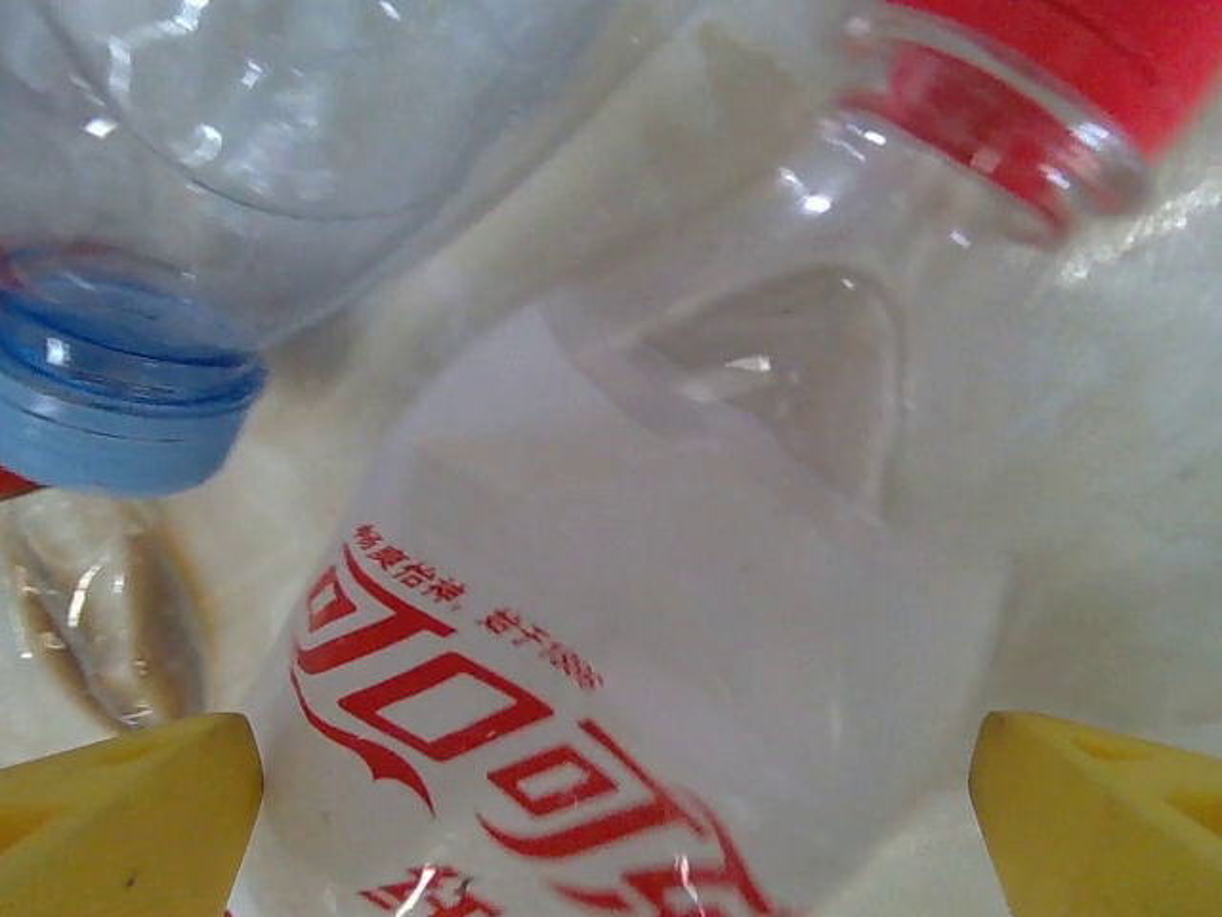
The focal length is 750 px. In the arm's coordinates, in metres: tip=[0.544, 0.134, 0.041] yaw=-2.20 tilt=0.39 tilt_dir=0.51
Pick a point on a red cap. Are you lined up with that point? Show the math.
Red cap: pixel (1142, 58)
Going straight down, the gripper lands at: (616, 750)
Offset right in the image ≈ 0.048 m
Offset up in the image ≈ 0.078 m
Image right, in the arm's axes = (cos(yaw), sin(yaw)) = (cos(-2.20), sin(-2.20)) = (-0.589, -0.808)
Image up, in the arm's axes = (-sin(yaw), cos(yaw)) = (0.808, -0.589)
Move = offset right × image right + offset up × image up = 0.048 × (-0.589, -0.808) + 0.078 × (0.808, -0.589) = (0.035, -0.085) m
Target = tip + move = (0.544, 0.134) + (0.035, -0.085) = (0.579, 0.049) m
Length of the move = √(0.035² + (-0.085)²) = 0.092 m
Lined up (within 0.02 m)? 0.092 ≥ 0.02, so no
